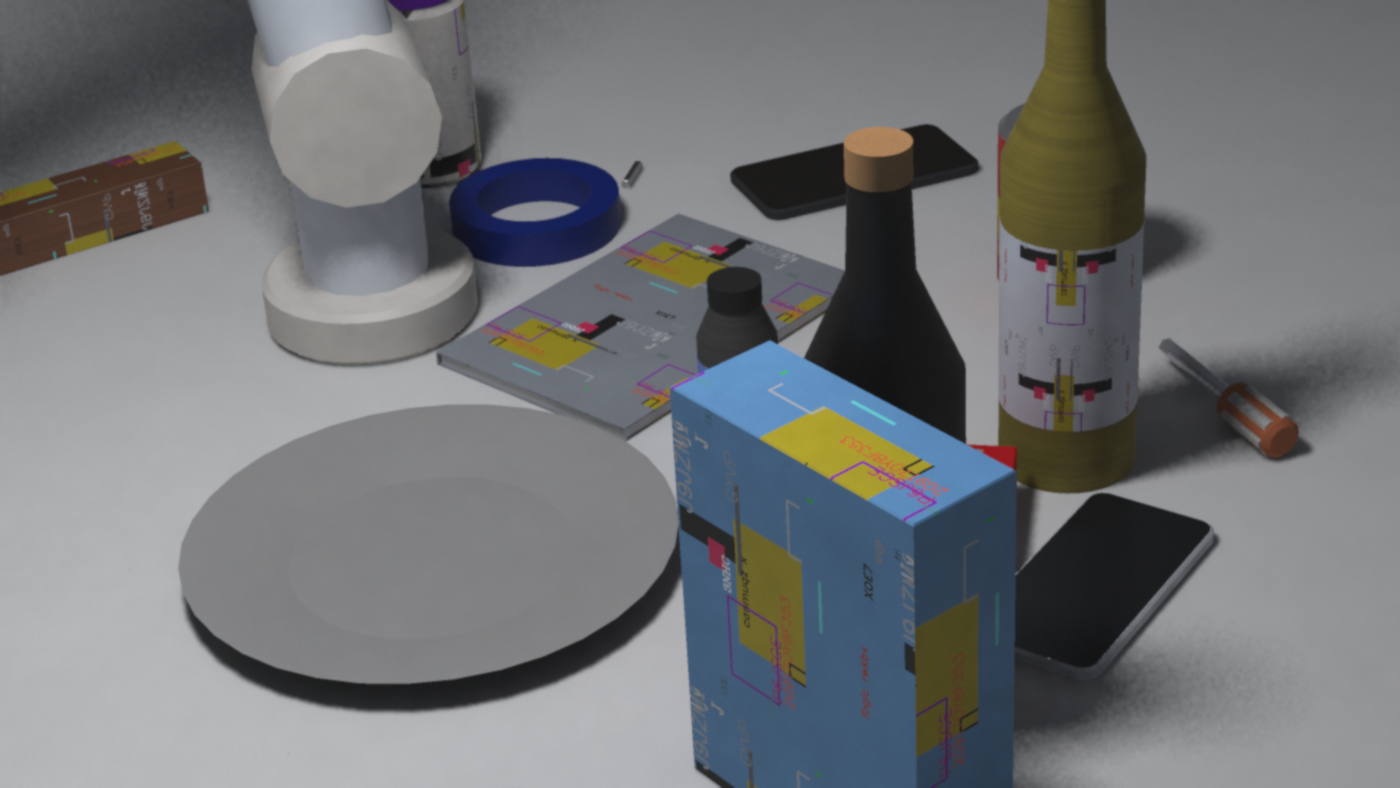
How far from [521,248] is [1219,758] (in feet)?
2.094

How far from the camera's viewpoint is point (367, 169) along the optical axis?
1.564 meters

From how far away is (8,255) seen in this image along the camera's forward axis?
5.713ft

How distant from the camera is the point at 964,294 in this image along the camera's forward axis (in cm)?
165.7

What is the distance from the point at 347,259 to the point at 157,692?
359 mm

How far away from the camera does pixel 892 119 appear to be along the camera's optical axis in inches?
74.11

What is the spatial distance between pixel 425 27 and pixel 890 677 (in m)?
0.788

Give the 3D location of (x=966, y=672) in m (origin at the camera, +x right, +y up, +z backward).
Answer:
(0.112, -0.117, -1.118)

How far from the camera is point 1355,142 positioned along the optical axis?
1.813 meters

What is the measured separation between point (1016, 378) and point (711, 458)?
0.330 metres

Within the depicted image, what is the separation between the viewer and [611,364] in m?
1.586

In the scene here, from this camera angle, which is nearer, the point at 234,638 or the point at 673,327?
the point at 234,638

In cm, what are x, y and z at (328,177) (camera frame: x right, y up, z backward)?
(-21.8, 12.7, -156.0)

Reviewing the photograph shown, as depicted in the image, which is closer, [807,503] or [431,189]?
[807,503]

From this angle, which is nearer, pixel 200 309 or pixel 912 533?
pixel 912 533

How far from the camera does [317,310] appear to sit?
5.278 feet

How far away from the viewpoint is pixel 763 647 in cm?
117.9
